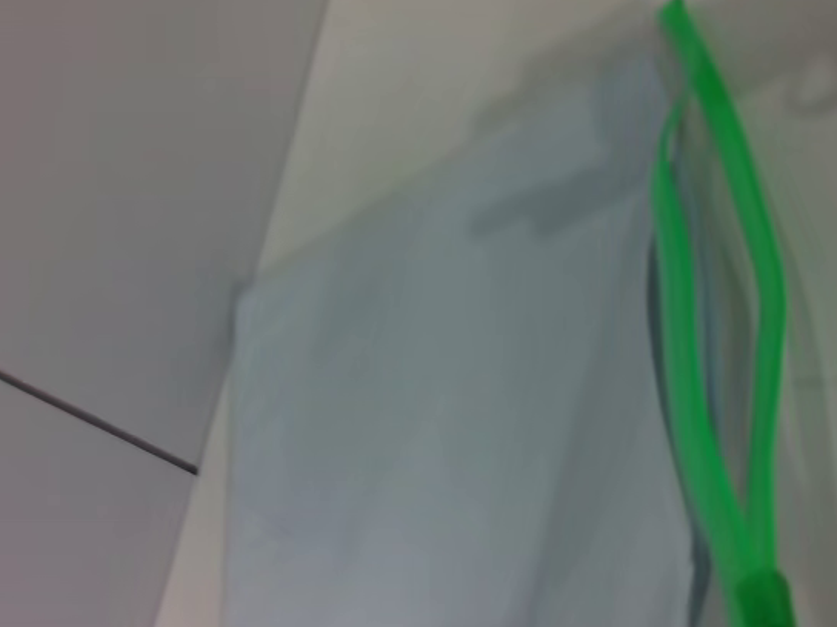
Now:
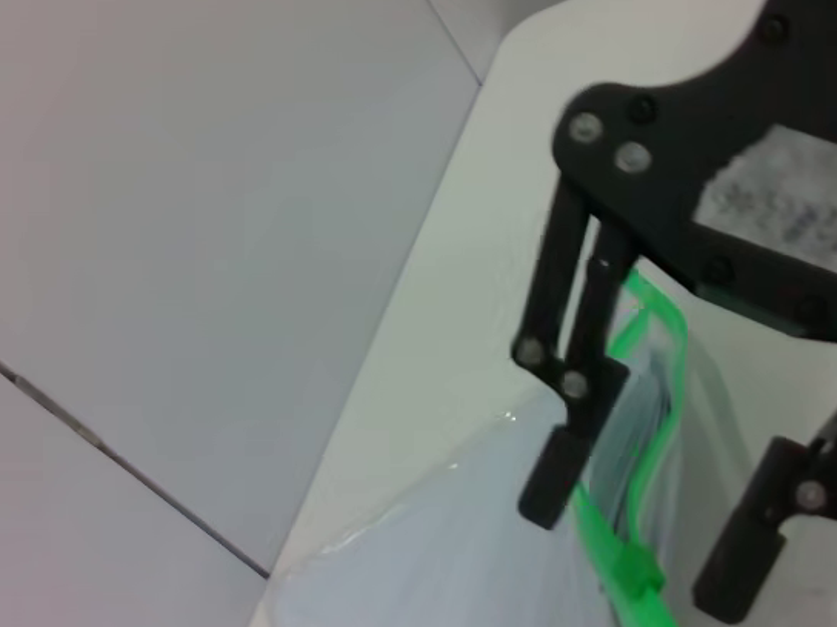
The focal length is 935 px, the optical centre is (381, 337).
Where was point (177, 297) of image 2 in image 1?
[19, 165]
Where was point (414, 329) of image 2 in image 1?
[321, 170]
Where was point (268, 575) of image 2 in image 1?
[195, 469]
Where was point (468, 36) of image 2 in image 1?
out of view
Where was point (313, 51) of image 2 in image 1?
out of view
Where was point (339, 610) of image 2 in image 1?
[273, 494]
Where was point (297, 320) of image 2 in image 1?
[181, 178]
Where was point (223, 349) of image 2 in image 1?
[92, 221]
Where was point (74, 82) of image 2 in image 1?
out of view
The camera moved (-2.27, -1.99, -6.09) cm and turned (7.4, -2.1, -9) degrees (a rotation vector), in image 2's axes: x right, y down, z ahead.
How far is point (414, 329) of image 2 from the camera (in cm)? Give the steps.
Same point in image 1: (321, 170)
Lens distortion: small
Corrected for the turn = (321, 170) rotated by (-7.4, 2.1, 9) degrees = (373, 288)
Parallax in x = 373 - 414 = -41 px
Pixels from centre = 373 - 381 = -8 px
Depth = (focal length * move right - pixels from centre * move ahead) / parallax = (935 * (-2.27) - (-8) * (-6.09)) / (-41) = (-2122.45 - 48.72) / (-41) = -2171.17 / (-41) = 53.0 cm
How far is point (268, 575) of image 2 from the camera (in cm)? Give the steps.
Same point in image 1: (195, 469)
Lens distortion: small
Corrected for the turn = (195, 469) rotated by (-7.4, 2.1, 9) degrees = (198, 564)
Parallax in x = 198 - 268 = -70 px
Pixels from centre = 198 - 381 = -183 px
Depth = (focal length * move right - pixels from centre * move ahead) / parallax = (935 * (-2.27) - (-183) * (-6.09)) / (-70) = (-2122.45 - 1114.47) / (-70) = -3236.92 / (-70) = 46.2 cm
